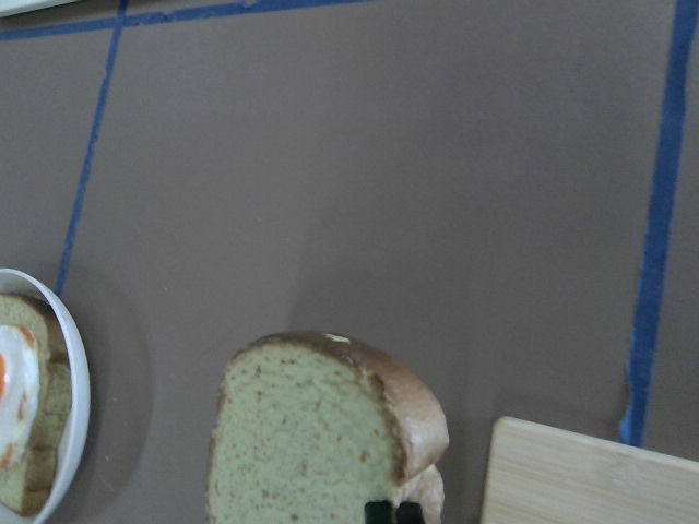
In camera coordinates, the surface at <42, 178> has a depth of 17 in.
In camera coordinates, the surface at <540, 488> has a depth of 9 in.
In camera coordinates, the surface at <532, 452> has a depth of 9 in.
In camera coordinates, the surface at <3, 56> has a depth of 19 in.
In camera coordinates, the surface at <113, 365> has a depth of 14 in.
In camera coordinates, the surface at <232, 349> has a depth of 13 in.
